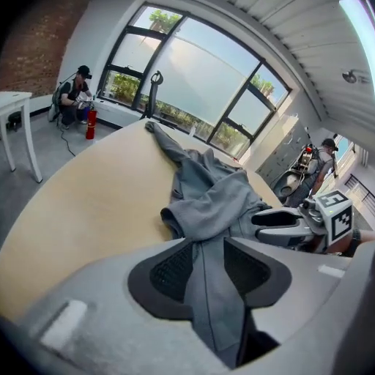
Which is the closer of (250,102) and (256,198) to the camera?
(256,198)

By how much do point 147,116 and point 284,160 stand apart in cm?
245.5

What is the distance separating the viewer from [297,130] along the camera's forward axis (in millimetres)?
1215

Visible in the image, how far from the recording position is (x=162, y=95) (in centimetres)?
167.9

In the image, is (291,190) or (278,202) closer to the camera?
(278,202)

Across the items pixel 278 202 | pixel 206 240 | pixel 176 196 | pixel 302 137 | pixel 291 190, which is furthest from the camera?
pixel 302 137

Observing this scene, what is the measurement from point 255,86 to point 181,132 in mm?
1760

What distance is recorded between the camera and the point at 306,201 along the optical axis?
0.141m

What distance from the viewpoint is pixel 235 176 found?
0.411m

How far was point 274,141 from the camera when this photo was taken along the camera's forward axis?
1533 mm

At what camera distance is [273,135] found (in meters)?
1.569

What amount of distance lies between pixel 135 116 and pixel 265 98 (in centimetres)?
248.1

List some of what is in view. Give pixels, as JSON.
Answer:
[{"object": "big windows", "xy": [189, 79]}, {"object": "red fire extinguisher", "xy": [90, 125]}]

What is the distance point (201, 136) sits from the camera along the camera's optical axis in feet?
7.197

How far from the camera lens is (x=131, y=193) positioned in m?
0.210

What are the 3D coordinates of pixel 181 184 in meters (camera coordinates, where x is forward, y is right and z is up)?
(0.278, -0.016, 0.006)

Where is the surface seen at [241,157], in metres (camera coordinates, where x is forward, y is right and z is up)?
(2.332, 1.249, 0.723)

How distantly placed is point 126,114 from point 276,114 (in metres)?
2.903
